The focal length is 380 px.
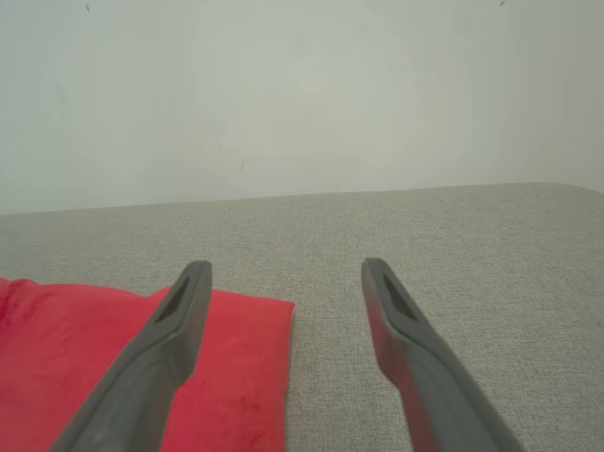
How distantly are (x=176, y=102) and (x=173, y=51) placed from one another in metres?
0.070

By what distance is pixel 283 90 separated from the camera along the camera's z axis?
1.923ft

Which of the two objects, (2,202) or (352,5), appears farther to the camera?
(2,202)

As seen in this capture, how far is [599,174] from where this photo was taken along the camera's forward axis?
2.004ft

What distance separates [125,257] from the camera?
1.124 ft

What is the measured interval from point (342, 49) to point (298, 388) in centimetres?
49.6

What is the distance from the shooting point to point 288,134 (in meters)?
0.611

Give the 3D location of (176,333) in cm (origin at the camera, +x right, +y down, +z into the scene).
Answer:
(-2.7, 2.3, 8.1)

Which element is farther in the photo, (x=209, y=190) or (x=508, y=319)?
(x=209, y=190)

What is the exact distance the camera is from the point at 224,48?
56.6cm

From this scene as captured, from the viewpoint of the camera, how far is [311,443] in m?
0.179

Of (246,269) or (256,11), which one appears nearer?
(246,269)

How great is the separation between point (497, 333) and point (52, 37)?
2.254 feet

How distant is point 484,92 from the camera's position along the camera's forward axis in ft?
1.882

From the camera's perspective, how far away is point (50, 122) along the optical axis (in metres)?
0.620

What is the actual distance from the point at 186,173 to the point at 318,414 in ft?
1.735

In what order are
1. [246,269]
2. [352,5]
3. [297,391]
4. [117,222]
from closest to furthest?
[297,391] < [246,269] < [117,222] < [352,5]

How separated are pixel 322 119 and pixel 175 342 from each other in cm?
55.6

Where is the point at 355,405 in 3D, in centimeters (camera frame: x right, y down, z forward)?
(2.9, 9.6, 19.5)

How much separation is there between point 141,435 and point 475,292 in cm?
25.6

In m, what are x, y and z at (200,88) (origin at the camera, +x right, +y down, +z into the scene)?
(-0.152, -0.208, 0.589)

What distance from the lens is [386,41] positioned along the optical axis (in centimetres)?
55.4

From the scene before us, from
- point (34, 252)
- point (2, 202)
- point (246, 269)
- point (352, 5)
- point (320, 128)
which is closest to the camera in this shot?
point (246, 269)
